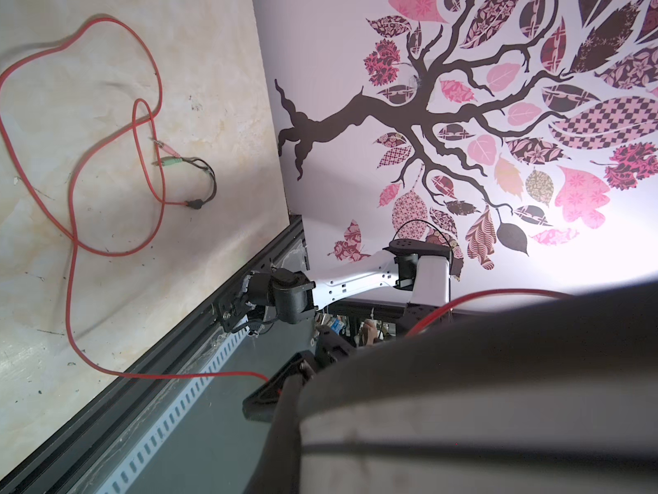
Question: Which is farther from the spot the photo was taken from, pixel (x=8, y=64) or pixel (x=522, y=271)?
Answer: pixel (x=522, y=271)

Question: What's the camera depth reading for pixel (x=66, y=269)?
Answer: 27.5 cm

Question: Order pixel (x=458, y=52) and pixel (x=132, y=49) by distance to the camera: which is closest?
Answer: pixel (x=132, y=49)

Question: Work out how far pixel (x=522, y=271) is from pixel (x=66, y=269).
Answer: 87.9 cm

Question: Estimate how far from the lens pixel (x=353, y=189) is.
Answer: 76.2 cm

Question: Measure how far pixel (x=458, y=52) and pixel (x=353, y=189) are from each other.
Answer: 35.4 cm

